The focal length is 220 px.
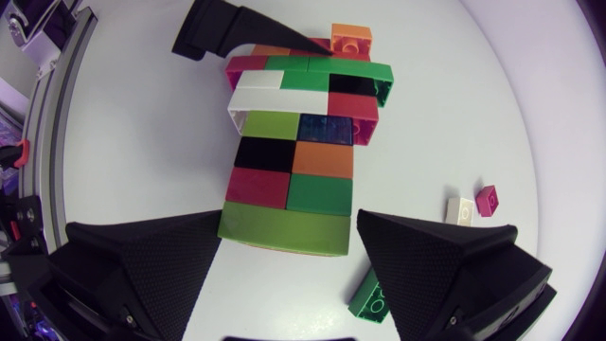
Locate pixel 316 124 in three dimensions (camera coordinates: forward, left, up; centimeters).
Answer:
(12.1, -1.2, 2.0)

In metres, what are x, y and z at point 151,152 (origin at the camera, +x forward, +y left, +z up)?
(0.159, 0.127, 0.007)

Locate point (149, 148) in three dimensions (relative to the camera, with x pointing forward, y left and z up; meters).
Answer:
(0.160, 0.129, 0.010)

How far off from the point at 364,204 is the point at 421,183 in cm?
7.5

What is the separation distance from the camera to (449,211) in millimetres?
190

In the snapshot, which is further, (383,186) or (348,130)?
(383,186)

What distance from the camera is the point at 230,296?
14.7cm

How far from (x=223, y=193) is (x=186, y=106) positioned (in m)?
0.086

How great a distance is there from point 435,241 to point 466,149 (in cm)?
26.0

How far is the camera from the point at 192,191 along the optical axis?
16.0 cm

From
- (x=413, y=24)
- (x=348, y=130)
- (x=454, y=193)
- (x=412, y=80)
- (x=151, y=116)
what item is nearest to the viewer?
(x=348, y=130)

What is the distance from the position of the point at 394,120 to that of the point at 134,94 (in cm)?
27.0

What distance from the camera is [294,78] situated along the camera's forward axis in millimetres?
140

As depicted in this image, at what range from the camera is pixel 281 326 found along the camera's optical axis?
0.483 feet

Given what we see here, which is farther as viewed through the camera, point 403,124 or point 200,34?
point 403,124

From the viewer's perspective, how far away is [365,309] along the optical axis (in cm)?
15.5

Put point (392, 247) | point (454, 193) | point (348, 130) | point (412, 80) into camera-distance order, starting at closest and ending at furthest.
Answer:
point (392, 247)
point (348, 130)
point (454, 193)
point (412, 80)

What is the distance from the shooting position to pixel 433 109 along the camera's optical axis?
222 millimetres

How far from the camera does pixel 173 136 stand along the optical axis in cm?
16.6

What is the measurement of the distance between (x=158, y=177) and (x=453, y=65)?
423mm

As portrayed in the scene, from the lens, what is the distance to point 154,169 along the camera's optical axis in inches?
6.19

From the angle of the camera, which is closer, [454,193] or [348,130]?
[348,130]
